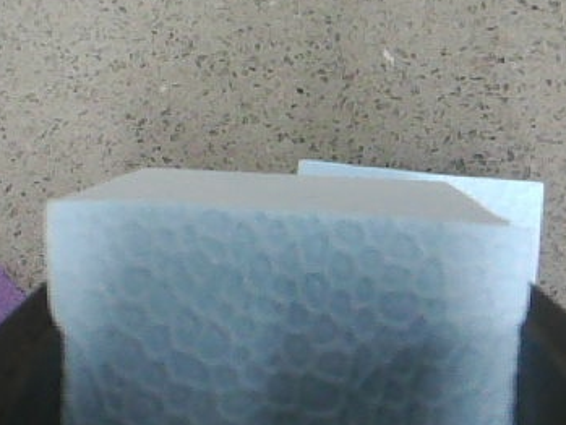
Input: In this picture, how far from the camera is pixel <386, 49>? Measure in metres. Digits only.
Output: 0.263
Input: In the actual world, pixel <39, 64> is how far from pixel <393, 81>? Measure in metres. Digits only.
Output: 0.137
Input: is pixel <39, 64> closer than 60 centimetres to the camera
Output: Yes.
